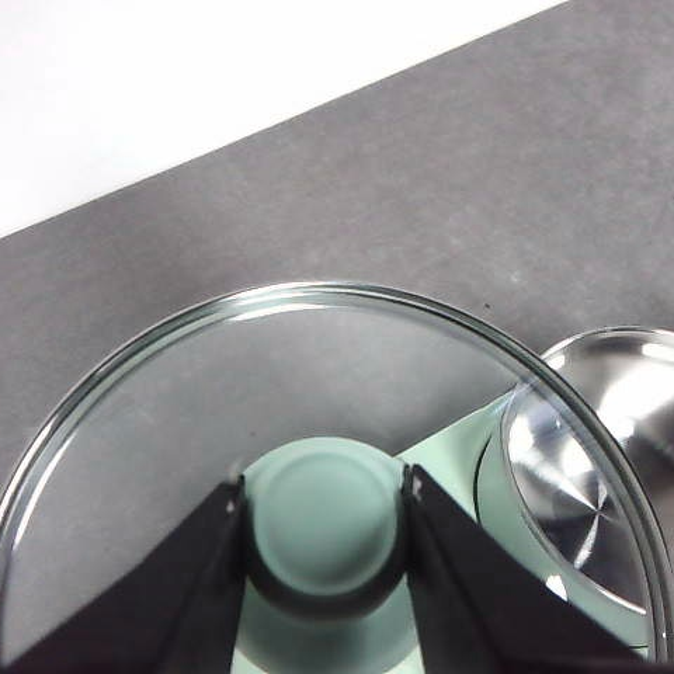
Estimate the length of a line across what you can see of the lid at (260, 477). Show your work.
Actual size ≈ 15.4 cm
Edge pixels: (13, 477), (633, 477)
Size in pixels = 633 - 13 = 620 px
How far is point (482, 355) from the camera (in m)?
0.178
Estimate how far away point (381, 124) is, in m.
0.649
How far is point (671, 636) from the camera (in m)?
0.144
